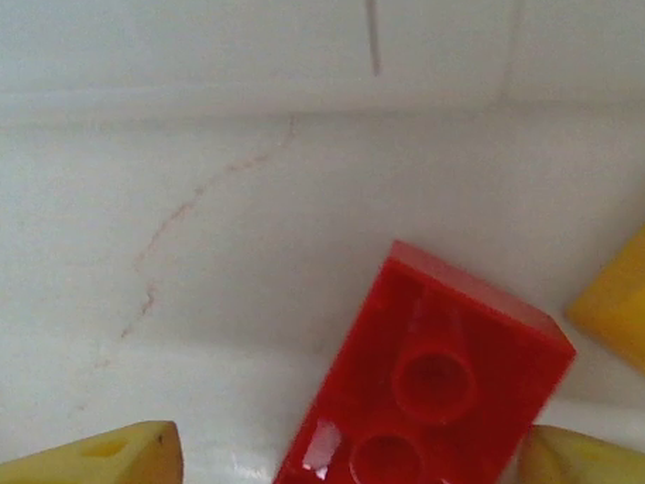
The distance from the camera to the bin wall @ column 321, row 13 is 2.6 in.
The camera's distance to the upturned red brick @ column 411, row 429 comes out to 3.5 in.
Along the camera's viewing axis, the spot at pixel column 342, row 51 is 2.7 in out.
